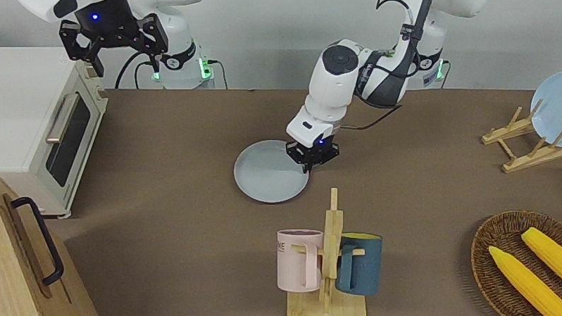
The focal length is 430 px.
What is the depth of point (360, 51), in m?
0.876
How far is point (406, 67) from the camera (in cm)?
85.7
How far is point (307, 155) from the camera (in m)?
1.008
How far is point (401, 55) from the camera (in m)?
0.855
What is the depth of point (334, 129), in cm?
91.4
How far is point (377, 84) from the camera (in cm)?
86.1
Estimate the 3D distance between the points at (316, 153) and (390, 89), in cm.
24.1
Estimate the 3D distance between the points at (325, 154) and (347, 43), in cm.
27.4
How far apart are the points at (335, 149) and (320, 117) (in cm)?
16.6
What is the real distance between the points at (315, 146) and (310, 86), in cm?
15.7
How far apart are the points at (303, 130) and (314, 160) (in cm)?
16.0
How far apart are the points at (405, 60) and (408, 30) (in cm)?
5.8
